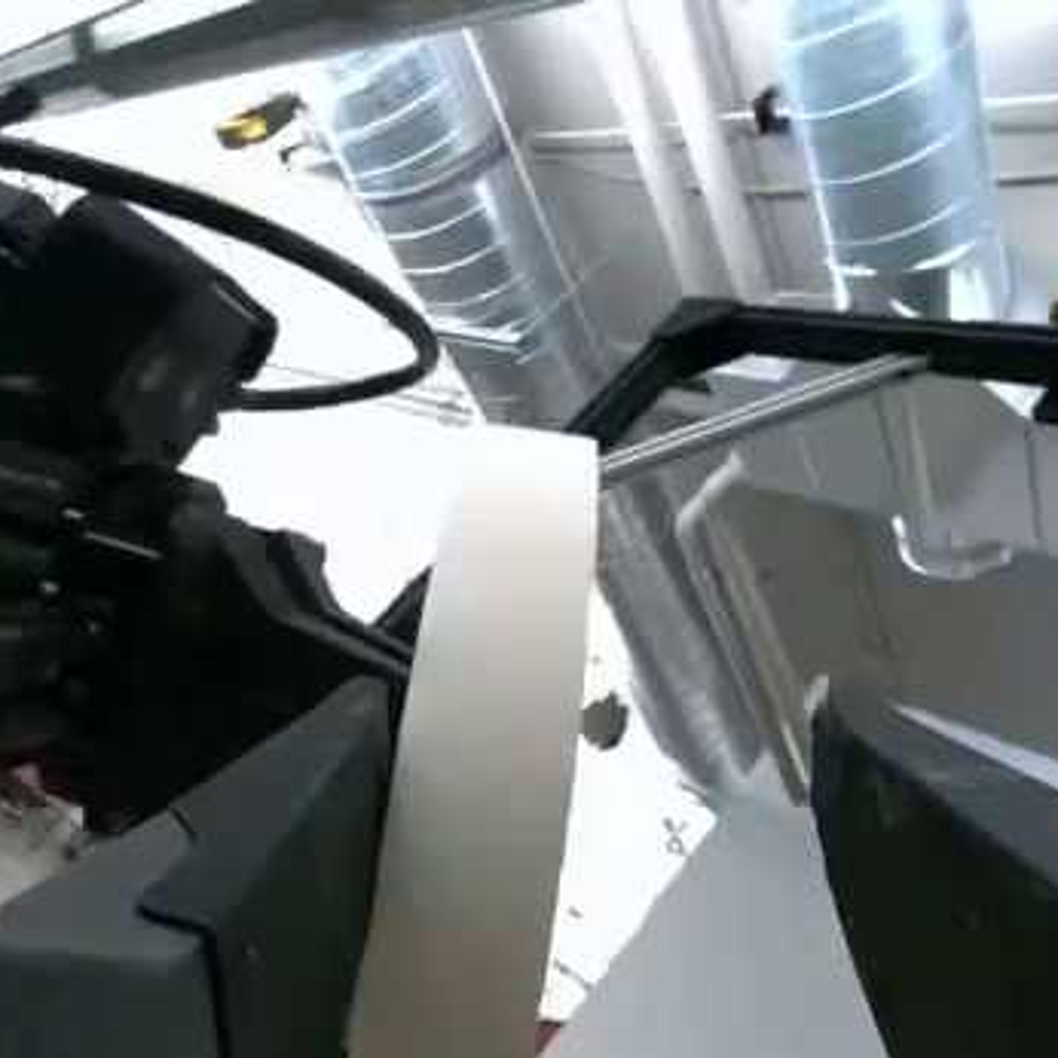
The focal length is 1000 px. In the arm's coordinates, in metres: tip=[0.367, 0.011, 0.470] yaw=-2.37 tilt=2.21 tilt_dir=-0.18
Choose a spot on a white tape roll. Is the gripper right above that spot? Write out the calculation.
White tape roll: pixel (463, 762)
Where the gripper would land: (509, 860)
Gap right in the picture ≈ -0.009 m
Gap up in the picture ≈ -0.005 m, after correcting for the viewing angle (in raw pixels, the point is above the landing spot)
Picture right, in the arm's axes = (cos(yaw), sin(yaw)) = (cos(-2.37), sin(-2.37)) = (-0.717, -0.697)
Picture up, in the arm's axes = (-sin(yaw), cos(yaw)) = (0.697, -0.717)
Move = gap right × picture right + gap up × picture up = -0.009 × (-0.717, -0.697) + (-0.005) × (0.697, -0.717) = (0.003, 0.010) m
Target = tip + move = (0.367, 0.011) + (0.003, 0.010) = (0.370, 0.021) m
Distance to move = √(0.003² + 0.010²) = 0.010 m
Lined up (within 0.02 m)? 0.010 < 0.02, so yes
